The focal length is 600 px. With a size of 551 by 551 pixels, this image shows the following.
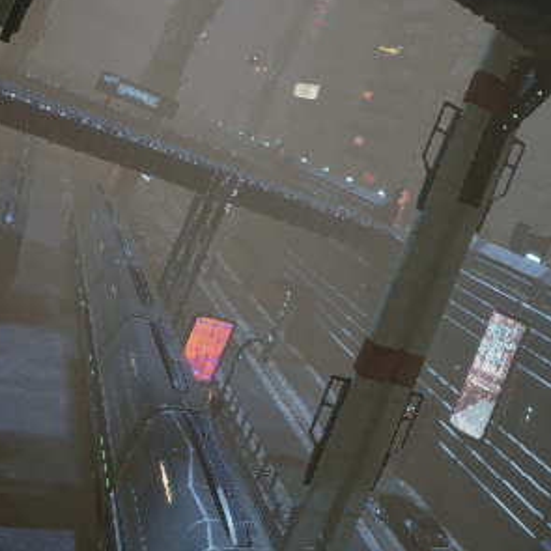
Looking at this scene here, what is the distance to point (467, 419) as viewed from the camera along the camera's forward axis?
3225 cm

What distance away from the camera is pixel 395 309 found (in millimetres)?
18436

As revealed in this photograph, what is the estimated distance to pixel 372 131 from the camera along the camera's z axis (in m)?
68.7

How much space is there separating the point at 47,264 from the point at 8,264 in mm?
15670

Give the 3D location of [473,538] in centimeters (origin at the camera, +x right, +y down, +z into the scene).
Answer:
(985, 1245, 3060)

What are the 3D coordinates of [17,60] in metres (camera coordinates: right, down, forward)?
(-27.28, -23.64, 66.59)

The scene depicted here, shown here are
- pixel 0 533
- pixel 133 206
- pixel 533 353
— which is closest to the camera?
pixel 0 533

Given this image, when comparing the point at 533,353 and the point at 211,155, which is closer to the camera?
the point at 533,353

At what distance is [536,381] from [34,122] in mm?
28635

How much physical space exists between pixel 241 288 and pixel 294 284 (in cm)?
1386

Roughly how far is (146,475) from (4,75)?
162ft

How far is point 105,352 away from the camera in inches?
1195

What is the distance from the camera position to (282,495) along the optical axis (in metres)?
29.9

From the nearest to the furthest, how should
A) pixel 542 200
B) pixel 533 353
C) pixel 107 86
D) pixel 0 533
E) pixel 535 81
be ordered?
pixel 535 81 < pixel 0 533 < pixel 533 353 < pixel 542 200 < pixel 107 86

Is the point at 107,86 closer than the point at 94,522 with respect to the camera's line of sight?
No

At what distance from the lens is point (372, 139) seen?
67655mm

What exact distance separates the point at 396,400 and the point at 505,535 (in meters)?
14.1

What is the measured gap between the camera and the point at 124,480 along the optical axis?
23.3 m

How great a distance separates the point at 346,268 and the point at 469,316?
15.0m

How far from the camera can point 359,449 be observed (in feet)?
66.2

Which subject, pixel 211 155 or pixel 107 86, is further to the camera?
pixel 211 155

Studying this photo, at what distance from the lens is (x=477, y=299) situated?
33413mm

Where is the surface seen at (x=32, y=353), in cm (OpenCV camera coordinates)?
(-1287, 378, 3689)
